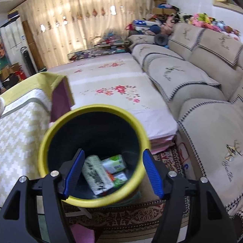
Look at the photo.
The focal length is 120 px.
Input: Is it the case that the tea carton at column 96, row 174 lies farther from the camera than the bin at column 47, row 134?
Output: Yep
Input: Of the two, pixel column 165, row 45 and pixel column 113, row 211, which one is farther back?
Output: pixel column 165, row 45
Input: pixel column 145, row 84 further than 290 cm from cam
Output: Nope
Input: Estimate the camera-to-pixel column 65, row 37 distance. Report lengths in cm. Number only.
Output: 187.5
